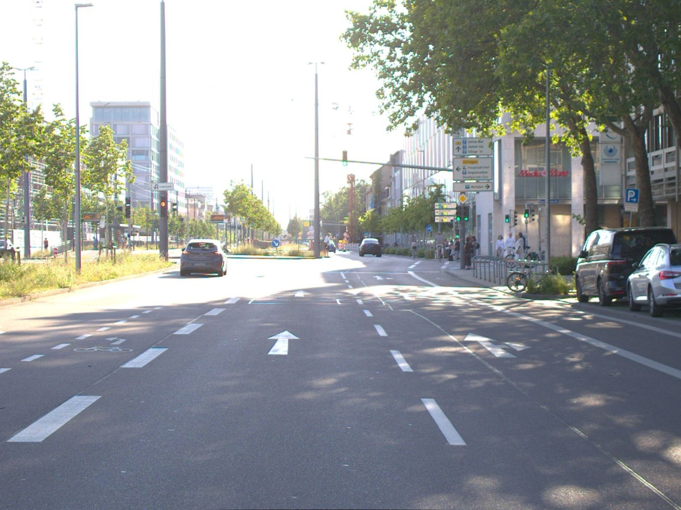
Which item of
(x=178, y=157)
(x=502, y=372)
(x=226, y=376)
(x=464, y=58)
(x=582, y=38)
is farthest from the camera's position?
(x=178, y=157)

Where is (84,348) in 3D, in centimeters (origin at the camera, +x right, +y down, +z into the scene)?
(-329, 120, 1874)

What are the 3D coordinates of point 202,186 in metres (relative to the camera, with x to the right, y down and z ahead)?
(-7.07, -3.50, 74.50)

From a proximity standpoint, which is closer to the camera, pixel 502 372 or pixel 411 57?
pixel 502 372

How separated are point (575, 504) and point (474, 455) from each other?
177 cm

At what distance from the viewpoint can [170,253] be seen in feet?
224

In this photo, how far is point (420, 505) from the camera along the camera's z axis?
27.1 feet

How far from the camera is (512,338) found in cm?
2199

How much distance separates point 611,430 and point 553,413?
1.10 m

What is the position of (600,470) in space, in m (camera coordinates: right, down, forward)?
(1.71, 1.41, 9.62)

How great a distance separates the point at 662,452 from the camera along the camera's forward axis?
10.5 m

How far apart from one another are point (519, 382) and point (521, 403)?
84.7 inches

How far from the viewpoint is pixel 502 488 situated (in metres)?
8.90

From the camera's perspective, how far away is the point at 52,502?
827 centimetres

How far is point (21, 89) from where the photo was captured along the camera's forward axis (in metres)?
39.4

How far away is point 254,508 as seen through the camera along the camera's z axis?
8.09 meters

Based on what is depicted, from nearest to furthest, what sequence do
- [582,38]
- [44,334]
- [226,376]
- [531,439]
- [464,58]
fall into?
1. [531,439]
2. [226,376]
3. [44,334]
4. [582,38]
5. [464,58]

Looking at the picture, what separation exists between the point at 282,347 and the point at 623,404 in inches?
270

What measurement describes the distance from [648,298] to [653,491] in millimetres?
23889

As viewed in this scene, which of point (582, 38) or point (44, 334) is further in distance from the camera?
point (582, 38)

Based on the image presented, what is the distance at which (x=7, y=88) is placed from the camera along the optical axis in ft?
128

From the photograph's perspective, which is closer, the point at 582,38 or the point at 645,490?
the point at 645,490

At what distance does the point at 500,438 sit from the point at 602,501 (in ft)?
8.42
